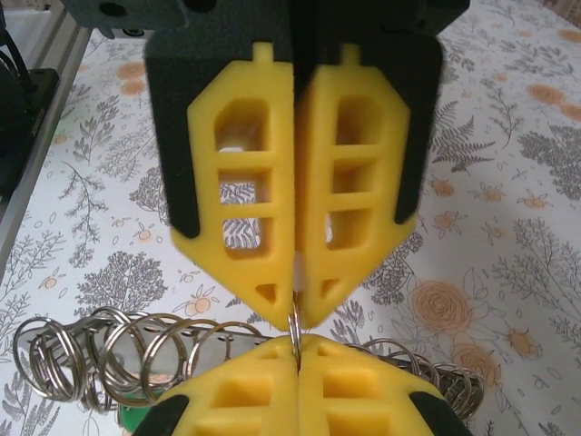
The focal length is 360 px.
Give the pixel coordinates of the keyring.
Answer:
(293, 330)

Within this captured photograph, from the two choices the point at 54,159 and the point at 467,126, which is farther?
the point at 467,126

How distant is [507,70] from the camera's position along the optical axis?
44.5cm

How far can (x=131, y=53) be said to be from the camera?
1.524 ft

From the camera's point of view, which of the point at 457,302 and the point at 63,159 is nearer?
the point at 457,302

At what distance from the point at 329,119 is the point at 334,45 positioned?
0.045 feet

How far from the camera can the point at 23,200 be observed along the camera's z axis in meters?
0.30

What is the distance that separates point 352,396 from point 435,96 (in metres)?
0.07

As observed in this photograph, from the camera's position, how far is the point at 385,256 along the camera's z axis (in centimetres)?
8.7

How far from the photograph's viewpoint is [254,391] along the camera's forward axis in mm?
72

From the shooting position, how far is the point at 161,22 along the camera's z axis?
0.241ft

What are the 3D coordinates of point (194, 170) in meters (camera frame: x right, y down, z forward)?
(-0.019, -0.009, 0.070)

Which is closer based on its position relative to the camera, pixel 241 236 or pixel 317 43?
pixel 317 43

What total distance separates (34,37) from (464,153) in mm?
576

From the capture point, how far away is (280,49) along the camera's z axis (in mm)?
67

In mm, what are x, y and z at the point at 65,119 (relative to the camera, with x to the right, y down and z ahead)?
(-243, -105, 375)

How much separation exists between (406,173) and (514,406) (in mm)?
205

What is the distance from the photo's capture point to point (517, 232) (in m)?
0.29
